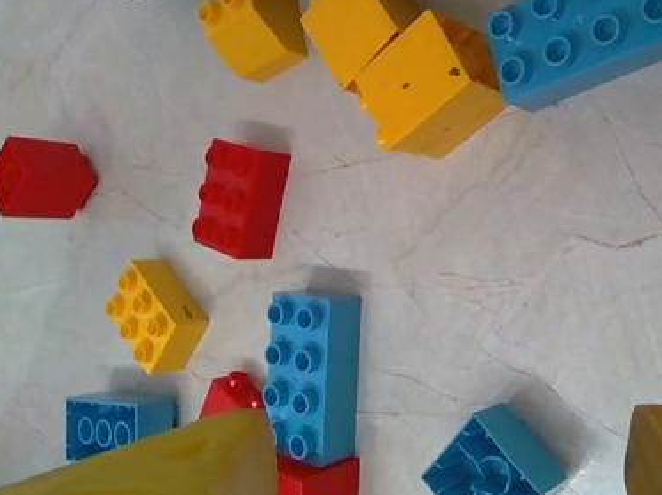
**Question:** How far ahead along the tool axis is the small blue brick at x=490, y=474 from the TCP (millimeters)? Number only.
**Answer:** 95

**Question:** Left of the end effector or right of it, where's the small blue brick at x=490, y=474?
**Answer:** right

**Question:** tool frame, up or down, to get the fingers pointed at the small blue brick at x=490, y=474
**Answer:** down

